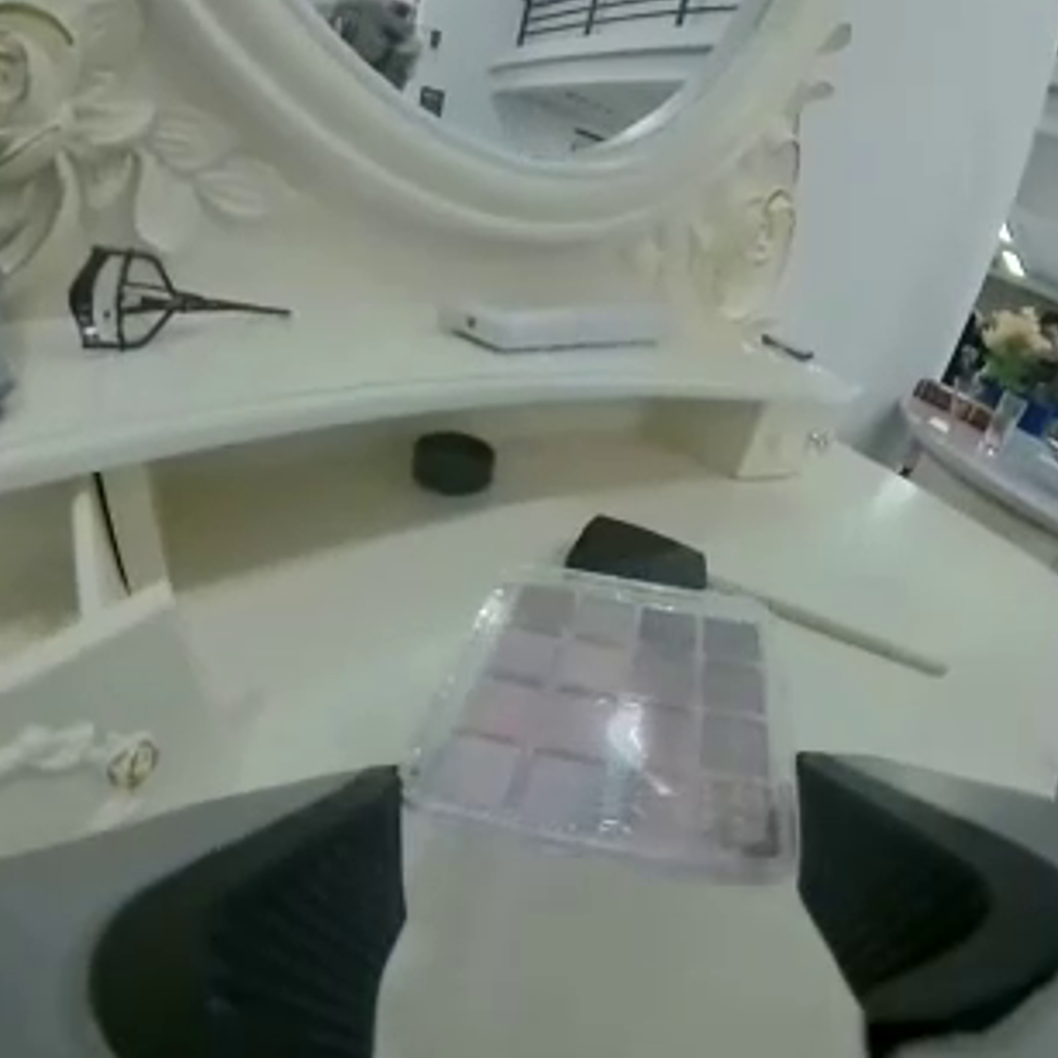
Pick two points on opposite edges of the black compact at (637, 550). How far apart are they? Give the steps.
Actual size ≈ 6.8 cm
Edges: (576, 540), (705, 563)
Apparent size = √((705 - 576)² + (563 - 540)²) = 131 px
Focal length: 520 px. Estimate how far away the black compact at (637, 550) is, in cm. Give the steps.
Depth = focal length · actual size / apparent size = 520 · 6.8 / 131 = 27.0 cm
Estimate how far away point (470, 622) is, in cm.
22.0
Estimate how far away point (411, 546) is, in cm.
25.3
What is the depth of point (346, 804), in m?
0.07
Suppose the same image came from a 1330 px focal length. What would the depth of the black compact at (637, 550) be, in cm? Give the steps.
Depth = focal length · actual size / apparent size = 1330 · 6.8 / 131 = 69.0 cm
